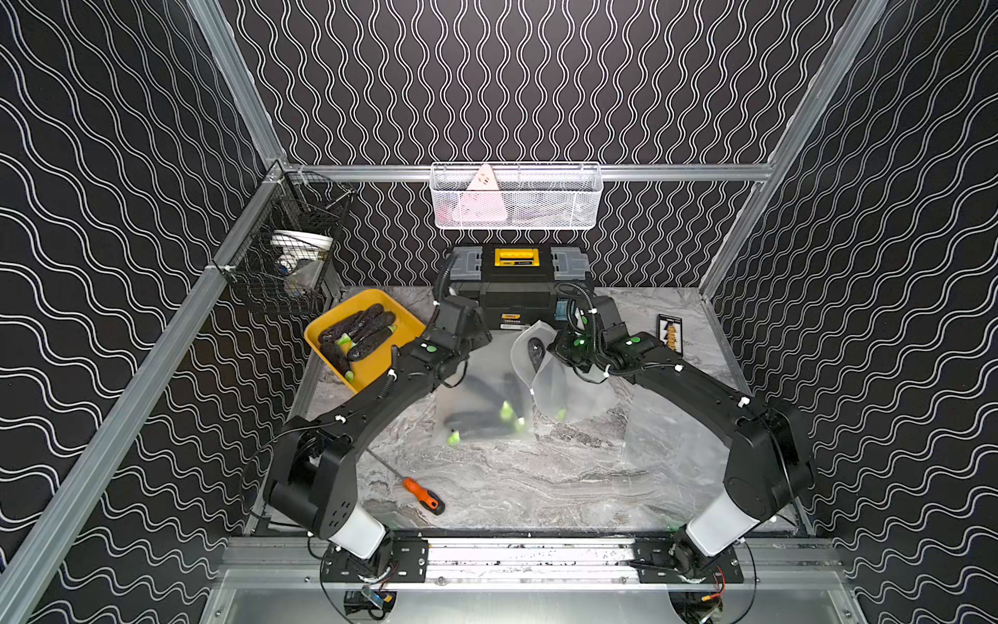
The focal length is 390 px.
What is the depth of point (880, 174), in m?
0.679
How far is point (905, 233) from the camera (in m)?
0.628
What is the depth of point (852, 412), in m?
0.729
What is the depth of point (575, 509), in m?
0.827
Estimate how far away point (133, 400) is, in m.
0.547
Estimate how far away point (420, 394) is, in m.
0.589
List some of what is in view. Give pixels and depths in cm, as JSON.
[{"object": "black wire corner basket", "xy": [283, 253], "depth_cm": 88.5}, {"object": "orange handled screwdriver", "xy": [428, 499], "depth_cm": 81.0}, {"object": "aluminium base rail", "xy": [249, 563], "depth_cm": 77.3}, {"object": "pink triangular card", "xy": [483, 201], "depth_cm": 88.3}, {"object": "white tape roll in basket", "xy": [292, 245], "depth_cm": 80.5}]
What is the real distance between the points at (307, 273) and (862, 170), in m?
1.102
